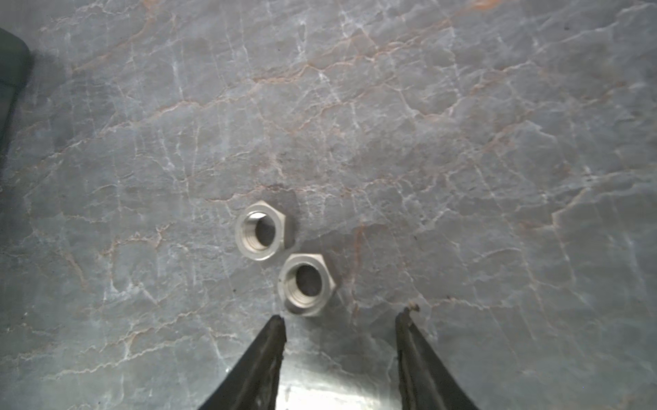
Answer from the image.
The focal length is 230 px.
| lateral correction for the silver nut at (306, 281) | Left |
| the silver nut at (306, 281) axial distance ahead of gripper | 2 centimetres |
